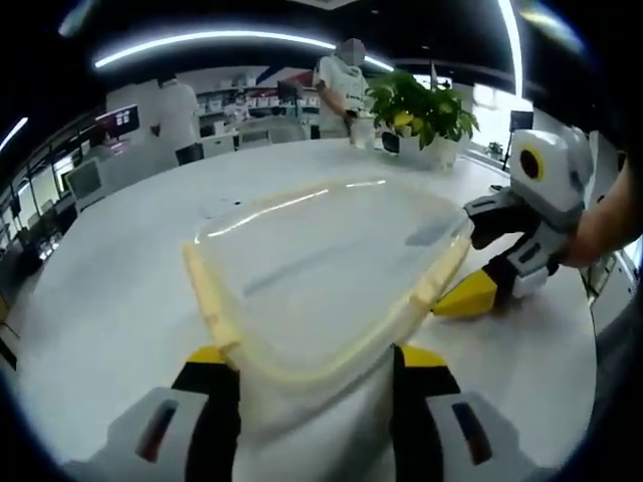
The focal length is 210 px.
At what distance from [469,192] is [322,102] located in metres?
1.262

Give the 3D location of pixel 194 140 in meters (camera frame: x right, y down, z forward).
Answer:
(-1.304, -1.146, 1.732)

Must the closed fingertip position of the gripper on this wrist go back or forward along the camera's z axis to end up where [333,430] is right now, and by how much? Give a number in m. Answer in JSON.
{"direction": "back", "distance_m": 0.041}

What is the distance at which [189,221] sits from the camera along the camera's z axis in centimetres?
27.5

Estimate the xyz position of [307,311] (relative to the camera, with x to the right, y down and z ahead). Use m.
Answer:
(-0.007, 0.040, 0.134)

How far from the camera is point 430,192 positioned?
15.19 inches

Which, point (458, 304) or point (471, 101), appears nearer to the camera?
point (458, 304)

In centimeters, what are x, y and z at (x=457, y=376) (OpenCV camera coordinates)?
(9.5, 8.6, 10.2)

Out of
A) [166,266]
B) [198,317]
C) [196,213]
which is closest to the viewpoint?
[198,317]

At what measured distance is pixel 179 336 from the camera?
12.7 cm

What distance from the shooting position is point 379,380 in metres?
0.103

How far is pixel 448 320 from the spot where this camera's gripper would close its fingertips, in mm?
109

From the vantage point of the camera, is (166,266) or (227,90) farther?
(227,90)

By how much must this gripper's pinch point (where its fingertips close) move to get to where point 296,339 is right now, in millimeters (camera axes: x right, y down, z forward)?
(-10, 2, -10)

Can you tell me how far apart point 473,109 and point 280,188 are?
602.8 centimetres

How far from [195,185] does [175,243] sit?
268mm

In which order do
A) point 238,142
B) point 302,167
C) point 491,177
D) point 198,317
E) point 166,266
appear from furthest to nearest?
point 238,142 → point 491,177 → point 302,167 → point 166,266 → point 198,317

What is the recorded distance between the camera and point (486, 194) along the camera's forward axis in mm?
436

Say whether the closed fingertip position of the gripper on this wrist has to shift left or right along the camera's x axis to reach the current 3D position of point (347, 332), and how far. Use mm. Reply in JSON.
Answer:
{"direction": "right", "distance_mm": 19}

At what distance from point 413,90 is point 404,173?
0.263 metres

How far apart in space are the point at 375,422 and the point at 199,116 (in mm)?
5536

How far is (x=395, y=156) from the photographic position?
694mm

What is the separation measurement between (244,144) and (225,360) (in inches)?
114.10

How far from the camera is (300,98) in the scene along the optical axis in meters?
3.310

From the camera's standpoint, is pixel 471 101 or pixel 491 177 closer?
pixel 491 177

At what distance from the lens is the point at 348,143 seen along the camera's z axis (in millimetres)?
903

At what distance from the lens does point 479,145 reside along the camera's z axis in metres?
3.537
